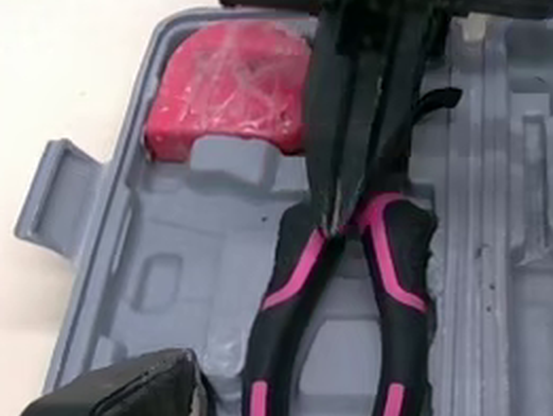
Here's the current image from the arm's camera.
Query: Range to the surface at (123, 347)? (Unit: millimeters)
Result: 268
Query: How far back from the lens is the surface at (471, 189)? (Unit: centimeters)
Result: 26.3
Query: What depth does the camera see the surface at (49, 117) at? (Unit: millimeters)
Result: 353
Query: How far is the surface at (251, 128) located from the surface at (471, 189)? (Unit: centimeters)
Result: 8.2
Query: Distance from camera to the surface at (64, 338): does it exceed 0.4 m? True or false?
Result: false
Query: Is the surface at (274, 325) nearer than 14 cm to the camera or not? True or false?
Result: false
